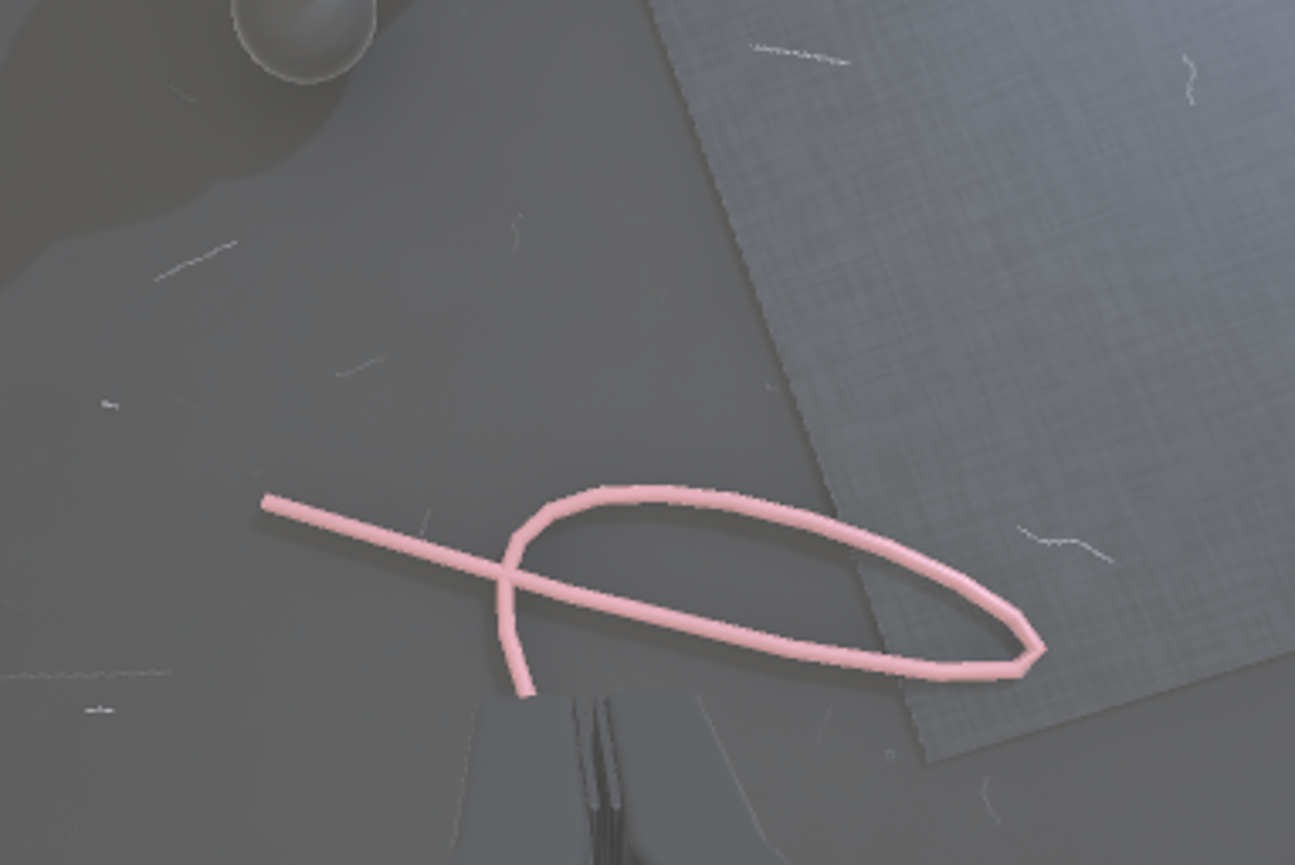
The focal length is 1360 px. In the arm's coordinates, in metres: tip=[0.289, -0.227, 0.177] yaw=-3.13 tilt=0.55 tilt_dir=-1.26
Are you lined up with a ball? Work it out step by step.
Ball: at (303, 8)
Going straight down, the gripper lands at: (659, 708)
Error right in the image ~ -0.064 m
Error up in the image ~ 0.141 m
Image right, in the arm's axes = (cos(yaw), sin(yaw)) = (cos(-3.13), sin(-3.13)) = (-1.000, -0.012)
Image up, in the arm's axes = (-sin(yaw), cos(yaw)) = (0.012, -1.000)
Move = error right * image right + error up * image up = -0.064 * (-1.000, -0.012) + 0.141 * (0.012, -1.000) = (0.066, -0.140) m
Target = tip + move = (0.289, -0.227) + (0.066, -0.140) = (0.355, -0.367) m
Length of the move = sqrt(0.066**2 + (-0.140)**2) = 0.155 m
Lined up (within 0.02 m)? 0.155 >= 0.02, so no
